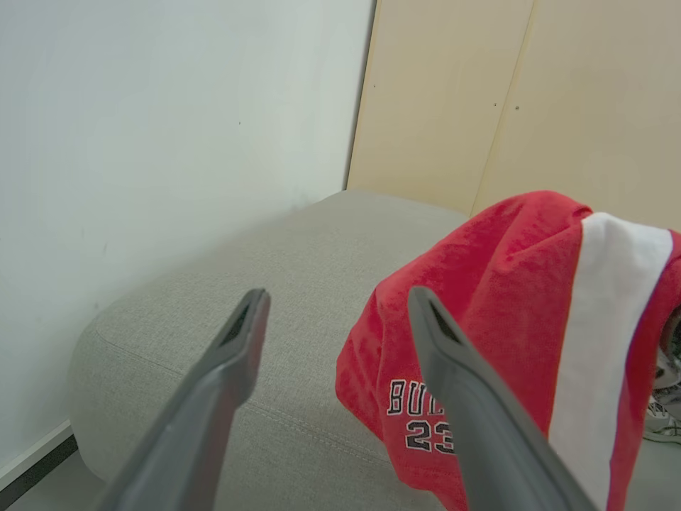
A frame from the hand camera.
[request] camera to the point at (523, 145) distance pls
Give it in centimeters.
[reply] 144.1 centimeters.
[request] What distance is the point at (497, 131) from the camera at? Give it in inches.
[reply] 56.4 inches.
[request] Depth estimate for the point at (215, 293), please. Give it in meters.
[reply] 0.483 meters.
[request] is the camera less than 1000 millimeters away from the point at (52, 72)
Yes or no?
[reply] Yes.
